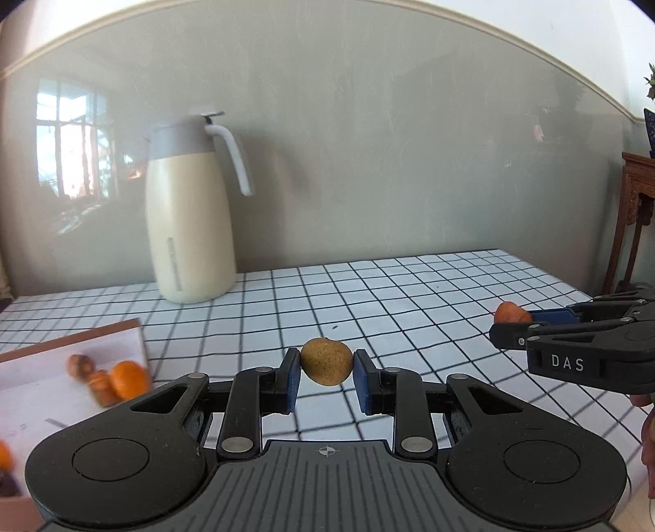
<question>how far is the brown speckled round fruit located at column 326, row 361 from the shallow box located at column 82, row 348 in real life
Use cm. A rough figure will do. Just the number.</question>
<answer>30</answer>
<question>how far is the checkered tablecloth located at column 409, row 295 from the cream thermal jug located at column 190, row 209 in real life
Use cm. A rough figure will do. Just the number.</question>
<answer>33</answer>
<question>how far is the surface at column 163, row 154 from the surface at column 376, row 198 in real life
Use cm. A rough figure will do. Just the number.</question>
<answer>39</answer>
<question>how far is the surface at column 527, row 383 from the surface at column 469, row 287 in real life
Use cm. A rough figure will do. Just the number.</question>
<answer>23</answer>
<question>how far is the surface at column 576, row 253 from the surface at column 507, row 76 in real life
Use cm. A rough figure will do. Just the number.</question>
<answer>61</answer>
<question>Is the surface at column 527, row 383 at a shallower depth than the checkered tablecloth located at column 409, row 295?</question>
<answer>Yes</answer>
